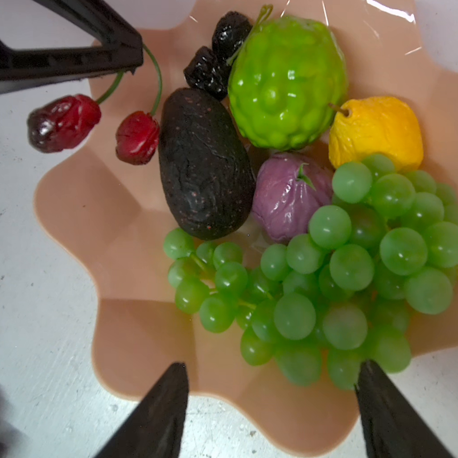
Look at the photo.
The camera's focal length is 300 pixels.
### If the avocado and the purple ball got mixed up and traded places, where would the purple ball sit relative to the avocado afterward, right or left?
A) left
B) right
A

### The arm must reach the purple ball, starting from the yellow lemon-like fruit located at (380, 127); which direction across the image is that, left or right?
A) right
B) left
B

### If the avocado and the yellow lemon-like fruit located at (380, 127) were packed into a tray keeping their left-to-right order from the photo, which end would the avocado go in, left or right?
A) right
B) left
B

